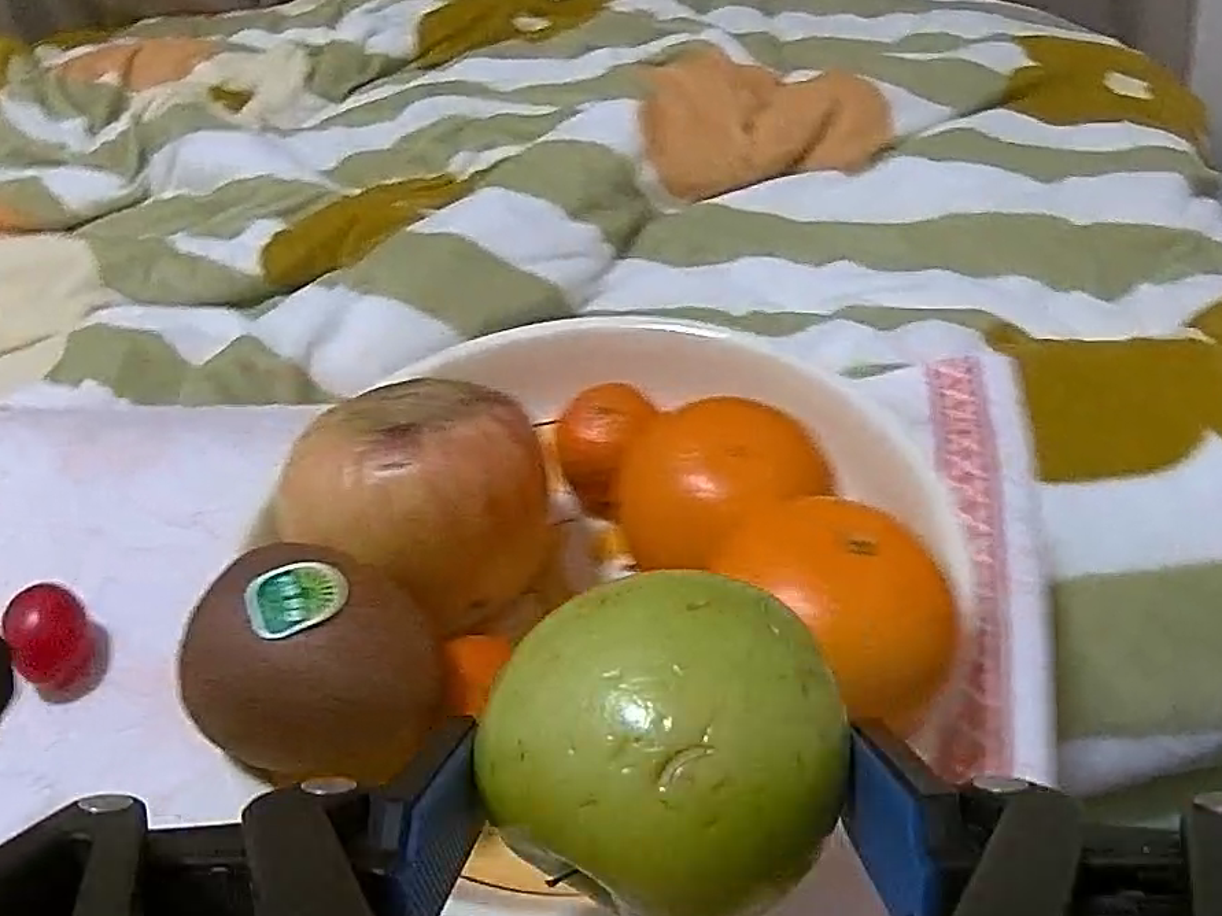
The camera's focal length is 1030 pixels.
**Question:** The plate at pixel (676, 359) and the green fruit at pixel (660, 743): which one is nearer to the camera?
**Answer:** The green fruit

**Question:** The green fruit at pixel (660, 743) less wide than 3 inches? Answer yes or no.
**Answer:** Yes

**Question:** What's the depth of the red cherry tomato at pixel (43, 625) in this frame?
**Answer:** 26.9 centimeters

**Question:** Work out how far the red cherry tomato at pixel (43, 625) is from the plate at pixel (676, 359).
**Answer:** 21.4 centimeters

